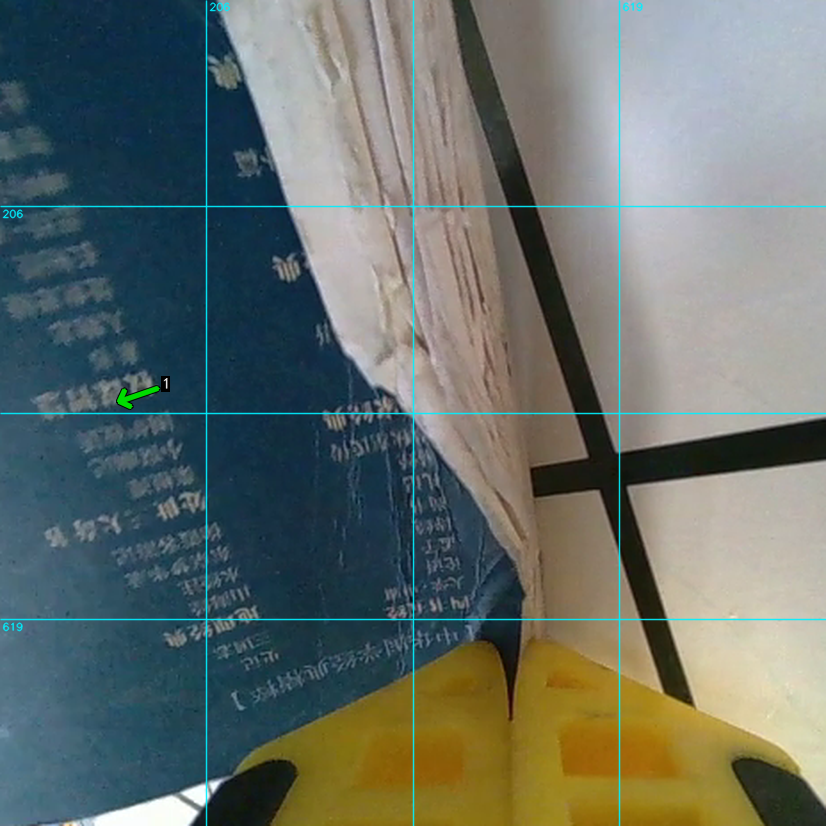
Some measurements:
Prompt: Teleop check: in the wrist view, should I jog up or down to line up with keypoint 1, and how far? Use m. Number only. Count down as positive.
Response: -0.039

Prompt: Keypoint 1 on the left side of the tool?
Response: yes

